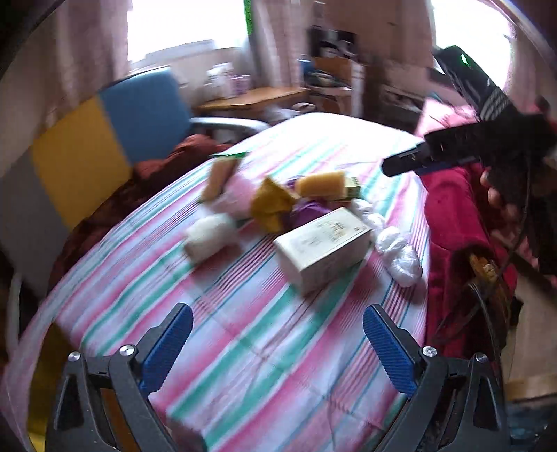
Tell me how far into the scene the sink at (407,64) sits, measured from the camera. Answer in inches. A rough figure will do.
This image doesn't seem to have a sink in it.

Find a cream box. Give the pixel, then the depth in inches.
(324,243), 9 inches

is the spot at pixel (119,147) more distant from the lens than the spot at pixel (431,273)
yes

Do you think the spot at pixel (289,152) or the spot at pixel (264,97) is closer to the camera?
the spot at pixel (289,152)

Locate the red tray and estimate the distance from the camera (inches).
This image doesn't seem to have a red tray in it.

